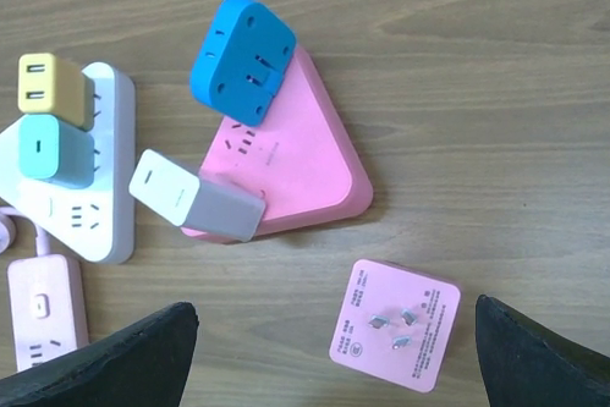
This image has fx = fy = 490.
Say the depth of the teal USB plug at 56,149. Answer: It's 310 mm away.
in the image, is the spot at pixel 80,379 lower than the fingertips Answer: Yes.
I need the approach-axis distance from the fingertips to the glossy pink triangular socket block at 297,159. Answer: About 151 mm along the axis.
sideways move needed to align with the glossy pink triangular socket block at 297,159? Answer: Something like 27 mm to the left.
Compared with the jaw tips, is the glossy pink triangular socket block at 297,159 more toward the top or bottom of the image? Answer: The glossy pink triangular socket block at 297,159 is nearer the top of the image than the jaw tips.
